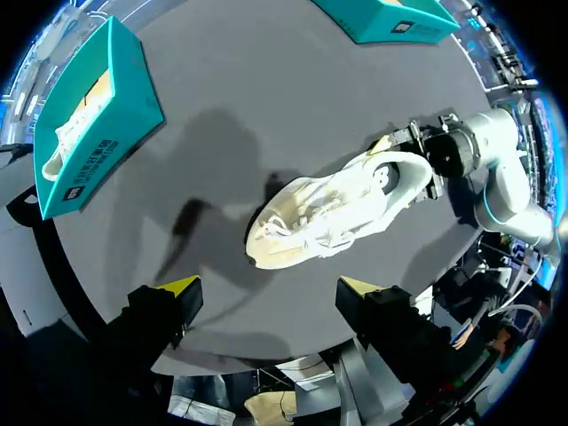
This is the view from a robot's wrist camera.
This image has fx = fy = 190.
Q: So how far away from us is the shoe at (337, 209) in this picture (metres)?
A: About 0.212 meters.
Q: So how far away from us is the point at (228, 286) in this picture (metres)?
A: About 0.329 meters.
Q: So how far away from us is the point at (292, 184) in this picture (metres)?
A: About 0.288 meters.
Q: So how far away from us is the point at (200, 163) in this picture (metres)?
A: About 0.286 meters.
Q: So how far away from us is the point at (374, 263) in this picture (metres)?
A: About 0.328 meters.
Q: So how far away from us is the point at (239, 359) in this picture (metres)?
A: About 0.374 meters.
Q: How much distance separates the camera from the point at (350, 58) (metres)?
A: About 0.251 meters.
